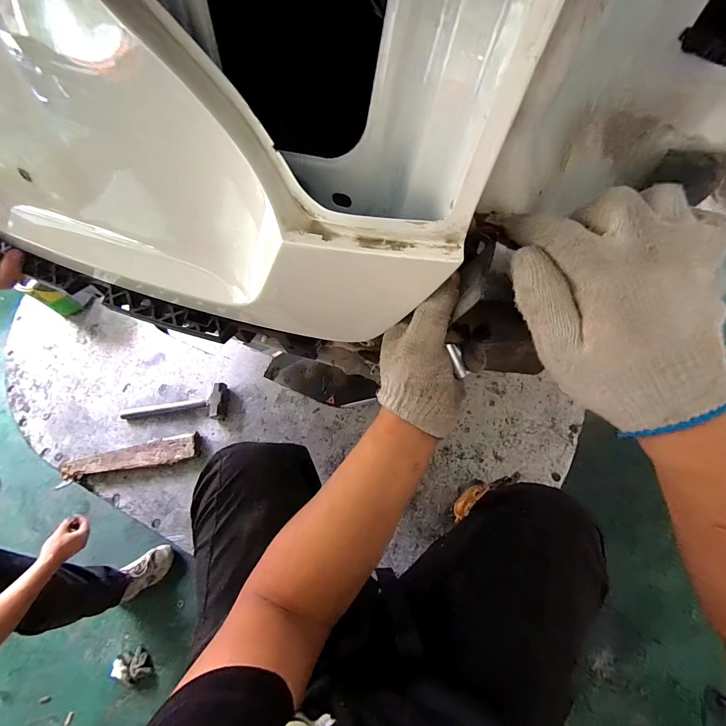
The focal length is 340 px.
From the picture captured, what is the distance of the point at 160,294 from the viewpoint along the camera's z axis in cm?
42.7

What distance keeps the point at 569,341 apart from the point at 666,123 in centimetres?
22.1

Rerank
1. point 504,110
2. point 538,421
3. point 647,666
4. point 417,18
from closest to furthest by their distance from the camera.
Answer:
point 504,110 < point 417,18 < point 538,421 < point 647,666

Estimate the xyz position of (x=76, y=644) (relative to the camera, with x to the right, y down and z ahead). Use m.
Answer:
(-1.069, 1.052, 1.261)

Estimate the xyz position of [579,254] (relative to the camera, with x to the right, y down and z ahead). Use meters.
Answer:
(0.123, -0.061, 0.192)

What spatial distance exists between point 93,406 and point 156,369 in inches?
8.40

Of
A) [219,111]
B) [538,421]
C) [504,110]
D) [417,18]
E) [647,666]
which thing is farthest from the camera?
[647,666]

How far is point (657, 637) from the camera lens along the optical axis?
105.2 cm

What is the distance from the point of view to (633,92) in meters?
0.258

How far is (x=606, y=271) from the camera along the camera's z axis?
0.183 m

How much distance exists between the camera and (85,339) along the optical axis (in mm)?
1176

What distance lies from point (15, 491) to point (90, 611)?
0.734 metres

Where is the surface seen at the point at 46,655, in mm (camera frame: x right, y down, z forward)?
(-1180, 1090, 1259)

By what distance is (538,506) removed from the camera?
19.36 inches

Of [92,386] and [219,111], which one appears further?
[92,386]

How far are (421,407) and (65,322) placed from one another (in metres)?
1.442

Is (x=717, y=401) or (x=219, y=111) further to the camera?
(x=219, y=111)

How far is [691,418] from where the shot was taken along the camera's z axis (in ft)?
0.592

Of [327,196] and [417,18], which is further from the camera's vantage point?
[327,196]

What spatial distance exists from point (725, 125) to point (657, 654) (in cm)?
147.1

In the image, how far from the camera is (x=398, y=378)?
0.278 metres

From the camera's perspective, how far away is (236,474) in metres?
0.432

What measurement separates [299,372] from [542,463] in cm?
107.8
